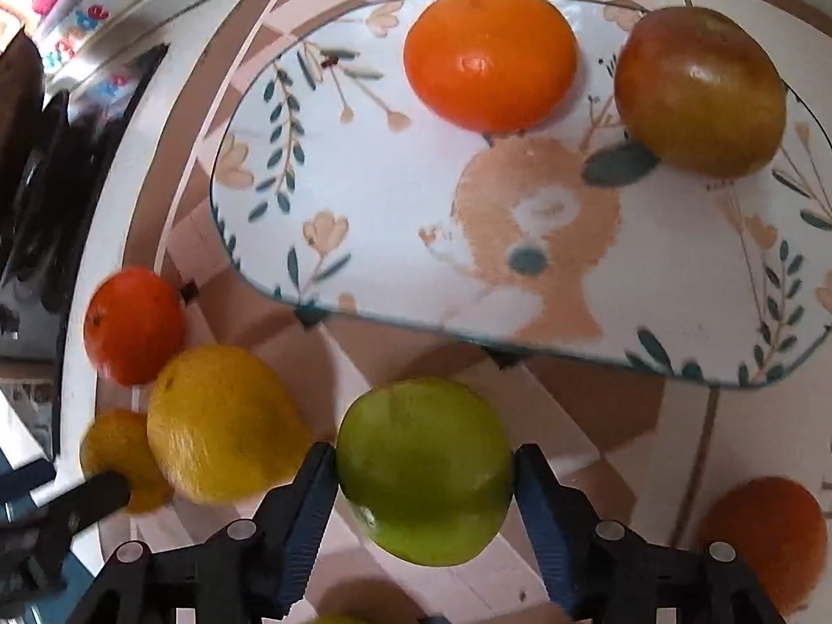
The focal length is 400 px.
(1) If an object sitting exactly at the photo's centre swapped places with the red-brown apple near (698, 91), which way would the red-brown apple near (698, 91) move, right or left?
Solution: Left
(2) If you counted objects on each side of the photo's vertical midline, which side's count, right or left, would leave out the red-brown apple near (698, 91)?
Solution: Left
